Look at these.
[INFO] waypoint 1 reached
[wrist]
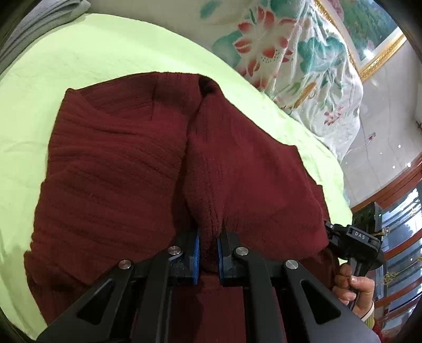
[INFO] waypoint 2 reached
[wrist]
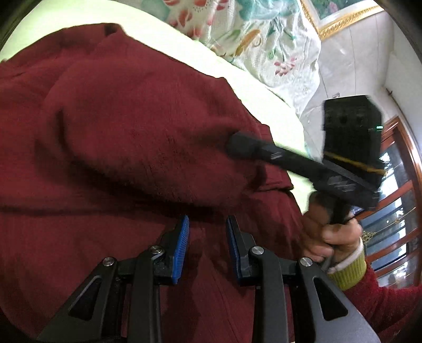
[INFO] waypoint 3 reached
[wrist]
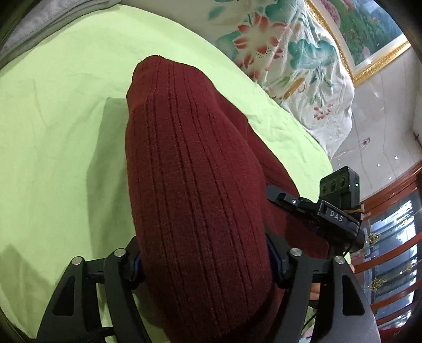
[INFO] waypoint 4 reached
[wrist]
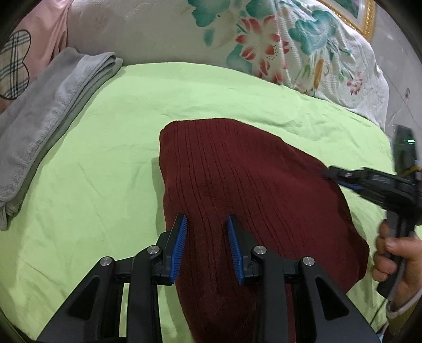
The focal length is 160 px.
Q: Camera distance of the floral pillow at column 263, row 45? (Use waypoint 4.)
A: 0.327 m.
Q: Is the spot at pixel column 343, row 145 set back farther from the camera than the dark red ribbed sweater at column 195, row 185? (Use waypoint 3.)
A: Yes.
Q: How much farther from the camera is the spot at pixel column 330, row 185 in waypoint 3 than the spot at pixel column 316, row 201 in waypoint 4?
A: 0.052 m.
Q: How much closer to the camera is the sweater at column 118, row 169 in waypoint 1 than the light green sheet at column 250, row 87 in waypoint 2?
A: 0.321 m.
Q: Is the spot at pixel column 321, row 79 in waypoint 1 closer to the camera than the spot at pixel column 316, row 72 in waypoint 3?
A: Yes.
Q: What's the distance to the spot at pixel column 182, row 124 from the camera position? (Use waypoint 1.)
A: 0.160 m.
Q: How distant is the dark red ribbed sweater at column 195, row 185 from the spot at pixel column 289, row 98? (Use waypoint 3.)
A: 0.620 m.
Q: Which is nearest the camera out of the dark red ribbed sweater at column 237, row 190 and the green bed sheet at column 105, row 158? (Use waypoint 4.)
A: The dark red ribbed sweater.
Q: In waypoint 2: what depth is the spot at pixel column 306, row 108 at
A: 1.195 m.
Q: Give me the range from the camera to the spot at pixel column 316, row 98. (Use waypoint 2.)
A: 1.076 m.
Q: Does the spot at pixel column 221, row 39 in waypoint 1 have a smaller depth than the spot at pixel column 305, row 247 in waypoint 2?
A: No.
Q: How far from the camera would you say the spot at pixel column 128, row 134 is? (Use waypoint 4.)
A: 0.234 m.
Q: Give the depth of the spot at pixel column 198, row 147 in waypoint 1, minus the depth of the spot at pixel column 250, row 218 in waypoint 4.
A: 0.021 m.
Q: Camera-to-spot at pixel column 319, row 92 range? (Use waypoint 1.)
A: 0.409 m.
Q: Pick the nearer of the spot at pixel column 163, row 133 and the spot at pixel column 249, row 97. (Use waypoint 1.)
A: The spot at pixel column 163, row 133.
